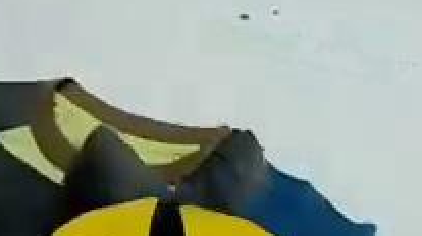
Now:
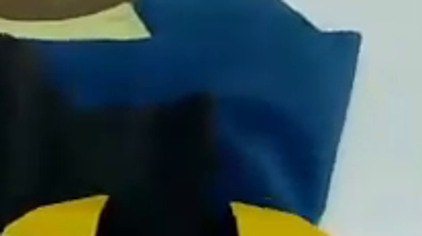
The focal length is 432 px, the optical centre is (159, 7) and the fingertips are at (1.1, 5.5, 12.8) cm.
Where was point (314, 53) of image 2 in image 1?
out of view
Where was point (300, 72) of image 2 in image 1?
out of view
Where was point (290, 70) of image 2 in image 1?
out of view
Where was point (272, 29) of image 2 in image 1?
[307, 217]
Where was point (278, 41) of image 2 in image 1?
[311, 228]
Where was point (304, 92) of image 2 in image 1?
out of view
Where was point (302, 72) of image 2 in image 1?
out of view
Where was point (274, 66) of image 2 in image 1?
out of view
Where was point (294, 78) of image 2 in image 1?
out of view
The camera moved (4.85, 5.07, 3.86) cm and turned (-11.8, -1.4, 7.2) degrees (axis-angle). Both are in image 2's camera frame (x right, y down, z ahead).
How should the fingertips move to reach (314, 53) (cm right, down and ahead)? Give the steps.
In image 1: out of view, so can't triangulate
Depth by eye ≈ 16.6 cm
Right of the camera ≈ 6.3 cm
Down from the camera ≈ 1.9 cm
Offset = (right, down, depth) - fingertips = (6.3, 1.9, 16.6) - (1.1, 5.5, 12.8) = (5.2, -3.6, 3.8) cm
Between the fingers? no
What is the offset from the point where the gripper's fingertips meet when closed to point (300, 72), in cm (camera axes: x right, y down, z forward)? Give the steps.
In image 1: out of view, so can't triangulate
Depth by eye ≈ 16.0 cm
Right of the camera ≈ 5.5 cm
Down from the camera ≈ 2.5 cm
Offset = (right, down, depth) - fingertips = (5.5, 2.5, 16.0) - (1.1, 5.5, 12.8) = (4.4, -3.0, 3.2) cm
Between the fingers? no
